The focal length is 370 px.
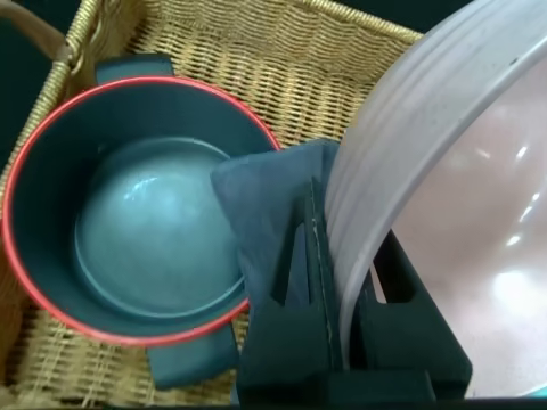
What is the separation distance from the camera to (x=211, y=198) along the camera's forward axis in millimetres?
262

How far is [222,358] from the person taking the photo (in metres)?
0.189

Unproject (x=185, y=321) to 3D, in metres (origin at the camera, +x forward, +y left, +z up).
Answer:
(0.217, 0.051, -0.068)

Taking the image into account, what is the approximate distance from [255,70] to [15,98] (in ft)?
0.601

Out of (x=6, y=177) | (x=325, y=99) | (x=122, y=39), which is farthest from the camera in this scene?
(x=325, y=99)

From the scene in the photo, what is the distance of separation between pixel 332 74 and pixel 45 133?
21.9 cm

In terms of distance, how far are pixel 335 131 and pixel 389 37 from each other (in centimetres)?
8.2

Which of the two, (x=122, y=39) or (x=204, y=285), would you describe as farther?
(x=122, y=39)

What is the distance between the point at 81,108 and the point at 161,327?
0.420ft

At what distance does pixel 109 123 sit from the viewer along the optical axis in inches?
9.08

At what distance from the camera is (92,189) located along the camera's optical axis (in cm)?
25.0

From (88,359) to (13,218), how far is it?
0.103 meters

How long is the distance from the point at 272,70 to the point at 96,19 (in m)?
0.131

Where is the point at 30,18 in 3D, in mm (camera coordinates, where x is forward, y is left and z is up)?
(202, 129, 99)

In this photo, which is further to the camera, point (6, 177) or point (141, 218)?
point (141, 218)

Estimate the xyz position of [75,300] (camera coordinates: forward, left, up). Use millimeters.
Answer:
(204, 106, -51)

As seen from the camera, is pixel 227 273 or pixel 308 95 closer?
pixel 227 273

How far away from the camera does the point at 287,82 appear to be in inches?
11.98

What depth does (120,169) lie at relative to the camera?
0.257 meters

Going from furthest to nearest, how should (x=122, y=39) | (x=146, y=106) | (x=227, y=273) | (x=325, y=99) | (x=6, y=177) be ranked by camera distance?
(x=325, y=99) → (x=122, y=39) → (x=227, y=273) → (x=146, y=106) → (x=6, y=177)

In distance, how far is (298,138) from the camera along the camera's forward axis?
0.960 ft

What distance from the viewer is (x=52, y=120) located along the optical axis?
0.646ft

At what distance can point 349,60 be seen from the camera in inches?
11.80
